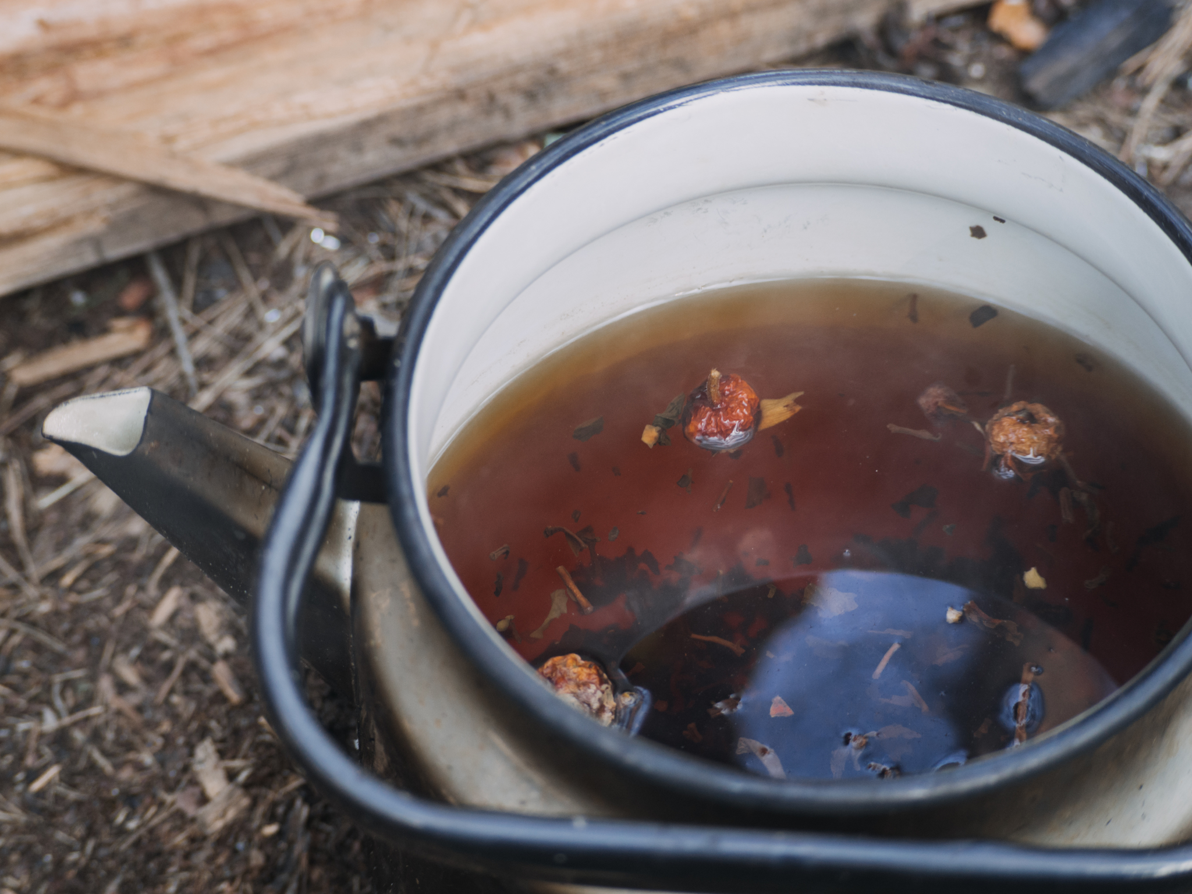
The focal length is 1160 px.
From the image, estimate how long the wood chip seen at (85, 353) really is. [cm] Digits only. 4.3
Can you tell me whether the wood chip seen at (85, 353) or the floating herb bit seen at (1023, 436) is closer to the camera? floating herb bit
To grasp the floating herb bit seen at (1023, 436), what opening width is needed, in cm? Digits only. 1.6
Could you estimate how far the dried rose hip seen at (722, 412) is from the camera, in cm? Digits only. 25.1
